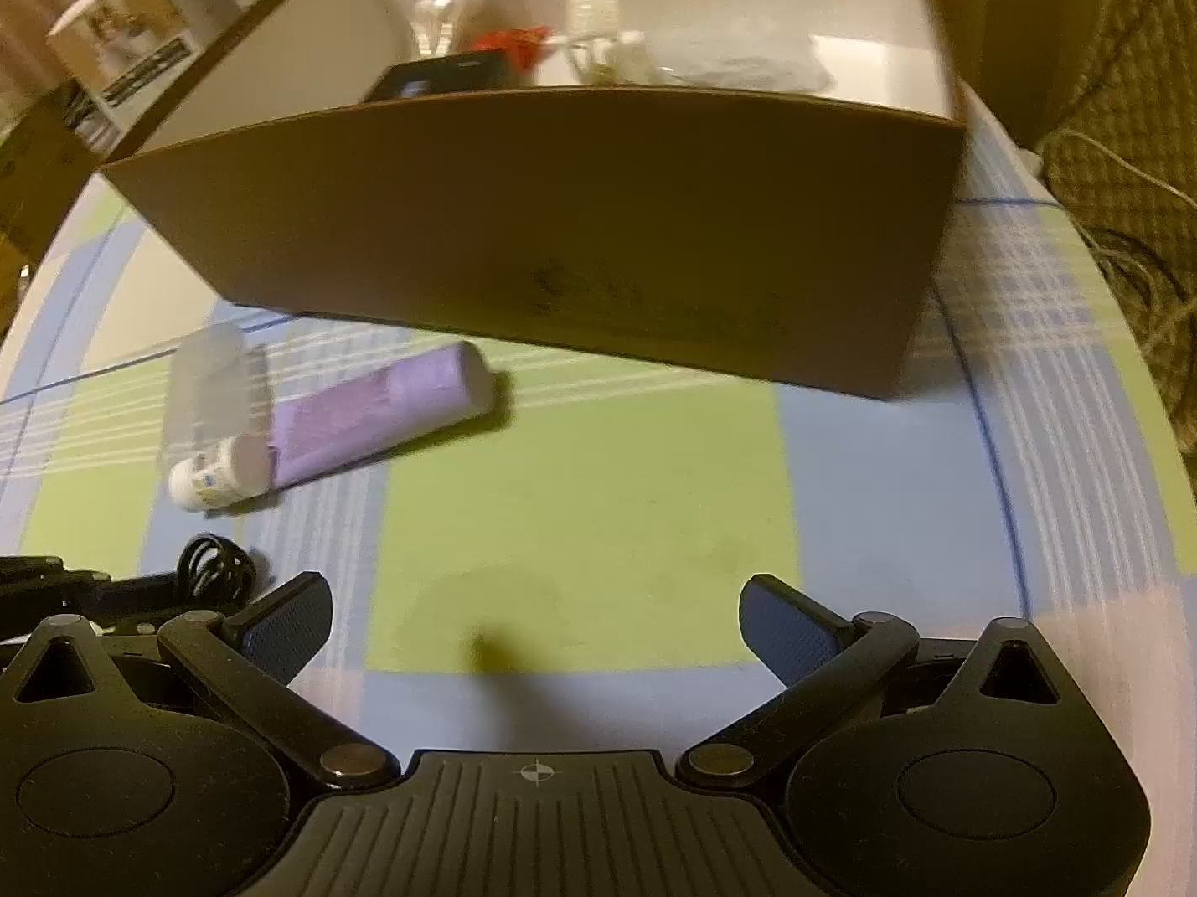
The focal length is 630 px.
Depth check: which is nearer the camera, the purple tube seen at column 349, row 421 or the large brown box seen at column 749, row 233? It looks like the large brown box is nearer.
